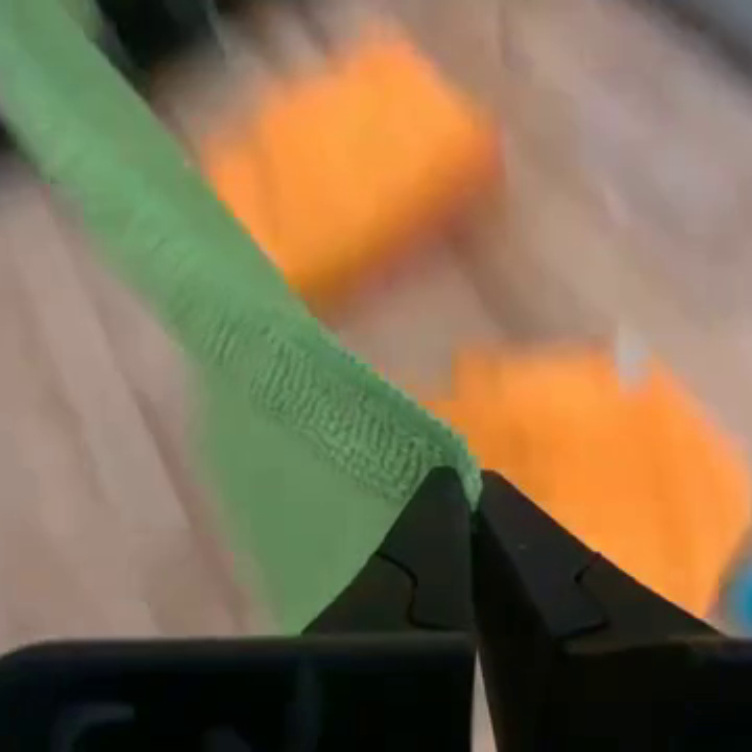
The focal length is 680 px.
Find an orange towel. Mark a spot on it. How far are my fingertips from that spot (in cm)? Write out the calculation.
Where the fingertips would meet: at (478, 495), depth ≈ 10.9 cm
Orange towel: at (611, 450), depth ≈ 40.3 cm
Forward = object depth - fingertip depth = 40.3 - 10.9 = 29.4 cm
Right of the fingertips ≈ 10.7 cm
Down from the fingertips ≈ 2.3 cm
Distance = sqrt(forward^2 + right^2 + down^2) = sqrt(29.4^2 + 10.7^2 + 2.3^2) = 31.4 cm
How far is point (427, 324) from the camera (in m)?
0.489
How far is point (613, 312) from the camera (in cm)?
46.8
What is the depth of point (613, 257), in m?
0.484
